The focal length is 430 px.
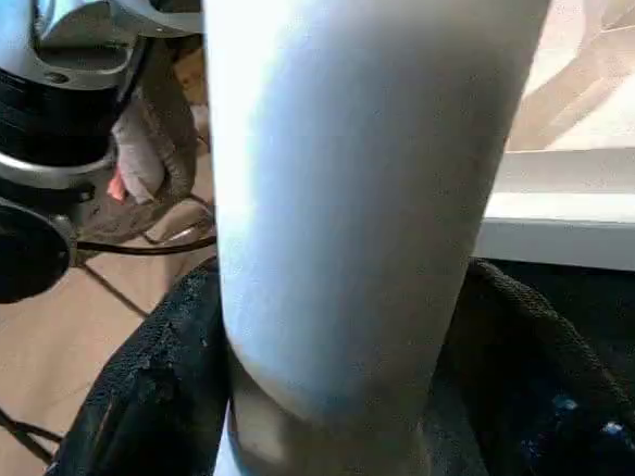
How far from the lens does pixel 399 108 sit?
0.05 meters

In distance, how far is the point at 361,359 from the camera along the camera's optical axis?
0.07 metres

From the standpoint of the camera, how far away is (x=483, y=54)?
0.154 ft

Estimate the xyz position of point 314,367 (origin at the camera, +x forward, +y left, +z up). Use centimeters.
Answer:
(6.7, 0.0, -2.0)

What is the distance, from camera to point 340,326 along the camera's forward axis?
0.06 metres

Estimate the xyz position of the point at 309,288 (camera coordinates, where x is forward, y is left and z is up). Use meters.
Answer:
(0.061, 0.001, -0.007)

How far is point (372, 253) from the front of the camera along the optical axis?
57 mm

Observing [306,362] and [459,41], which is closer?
[459,41]

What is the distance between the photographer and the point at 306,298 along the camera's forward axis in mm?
61

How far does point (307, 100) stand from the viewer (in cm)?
4.9

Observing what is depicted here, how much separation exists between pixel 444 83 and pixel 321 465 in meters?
0.07

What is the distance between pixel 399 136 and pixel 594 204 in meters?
0.22

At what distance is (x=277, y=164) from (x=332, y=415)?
0.04m

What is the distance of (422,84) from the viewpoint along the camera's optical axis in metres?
0.05
